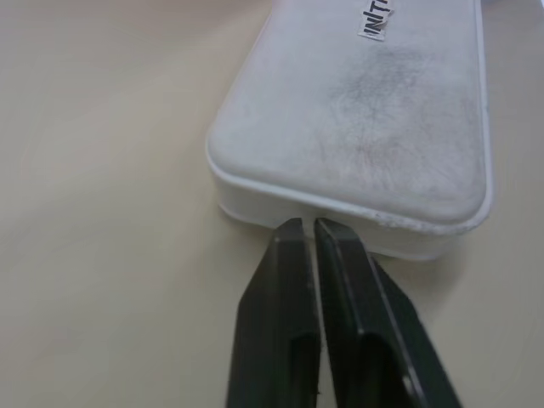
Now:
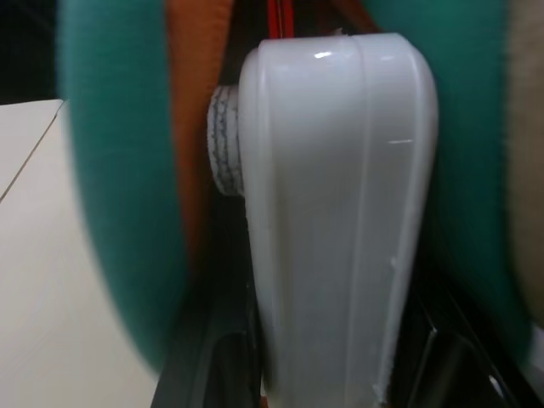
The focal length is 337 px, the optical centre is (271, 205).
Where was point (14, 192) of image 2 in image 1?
out of view
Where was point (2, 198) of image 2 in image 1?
out of view
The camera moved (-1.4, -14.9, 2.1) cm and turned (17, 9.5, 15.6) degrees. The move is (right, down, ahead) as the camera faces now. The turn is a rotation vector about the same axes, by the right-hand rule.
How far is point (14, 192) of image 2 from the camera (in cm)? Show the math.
Same point in image 1: out of view, so can't triangulate
Depth by eye ≈ 35.8 cm
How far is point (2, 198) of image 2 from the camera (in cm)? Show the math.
Same point in image 1: out of view, so can't triangulate
Depth by eye ≈ 35.2 cm
